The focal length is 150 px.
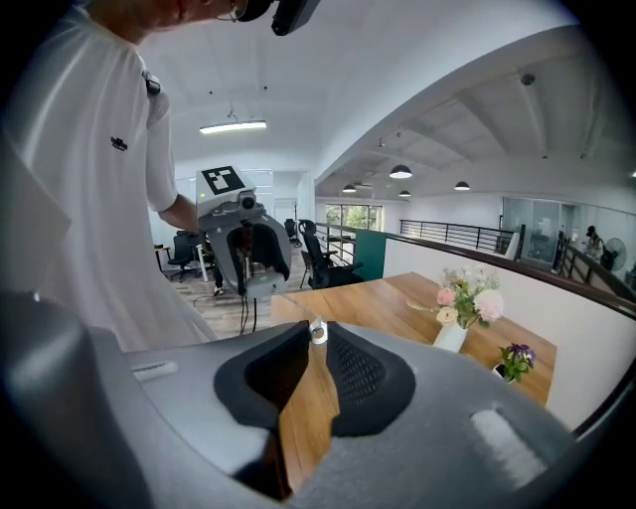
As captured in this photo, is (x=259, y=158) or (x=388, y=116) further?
(x=259, y=158)

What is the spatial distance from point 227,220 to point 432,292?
0.969 meters

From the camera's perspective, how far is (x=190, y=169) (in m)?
2.660

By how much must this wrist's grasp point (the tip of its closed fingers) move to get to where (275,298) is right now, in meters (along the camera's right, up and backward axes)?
(-0.213, -0.205, -0.650)

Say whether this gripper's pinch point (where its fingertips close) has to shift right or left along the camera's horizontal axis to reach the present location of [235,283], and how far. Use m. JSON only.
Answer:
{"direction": "left", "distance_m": 0.082}

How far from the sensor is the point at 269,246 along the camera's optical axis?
0.215m

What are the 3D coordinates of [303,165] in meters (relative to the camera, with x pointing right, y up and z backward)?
(-0.343, 2.052, -3.386)

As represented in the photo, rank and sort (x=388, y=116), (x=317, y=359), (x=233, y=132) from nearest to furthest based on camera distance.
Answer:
1. (x=317, y=359)
2. (x=388, y=116)
3. (x=233, y=132)

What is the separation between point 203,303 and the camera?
2.303 m

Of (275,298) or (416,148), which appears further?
(416,148)

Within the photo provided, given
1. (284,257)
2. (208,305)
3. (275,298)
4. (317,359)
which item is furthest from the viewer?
(208,305)

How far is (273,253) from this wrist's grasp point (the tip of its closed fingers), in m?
0.123

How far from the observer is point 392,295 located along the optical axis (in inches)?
28.62

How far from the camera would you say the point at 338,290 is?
2.681 ft

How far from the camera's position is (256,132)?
2717 millimetres

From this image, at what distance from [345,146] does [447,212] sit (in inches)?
190.21

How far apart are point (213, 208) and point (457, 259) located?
106.3cm

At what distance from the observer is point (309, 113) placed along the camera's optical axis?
2435mm

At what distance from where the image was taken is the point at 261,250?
225mm

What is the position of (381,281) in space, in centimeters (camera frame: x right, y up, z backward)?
(39.6, -20.1, -89.1)

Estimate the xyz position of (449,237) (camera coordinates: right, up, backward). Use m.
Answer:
(4.762, 0.454, -4.409)

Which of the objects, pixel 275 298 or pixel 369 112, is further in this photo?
pixel 369 112

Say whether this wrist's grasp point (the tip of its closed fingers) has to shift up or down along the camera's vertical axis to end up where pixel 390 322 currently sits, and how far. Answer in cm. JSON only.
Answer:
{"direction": "down", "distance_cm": 23.9}

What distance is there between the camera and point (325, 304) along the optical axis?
0.691 m

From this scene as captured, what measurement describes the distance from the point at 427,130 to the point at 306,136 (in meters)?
2.985

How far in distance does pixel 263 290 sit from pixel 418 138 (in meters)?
4.849

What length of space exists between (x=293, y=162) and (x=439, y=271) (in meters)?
3.617
